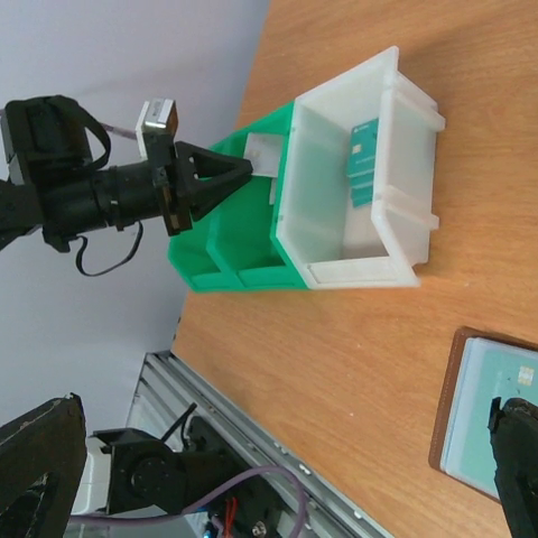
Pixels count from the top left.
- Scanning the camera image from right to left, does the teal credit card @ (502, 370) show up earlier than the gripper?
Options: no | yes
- yes
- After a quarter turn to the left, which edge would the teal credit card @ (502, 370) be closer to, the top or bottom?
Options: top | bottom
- top
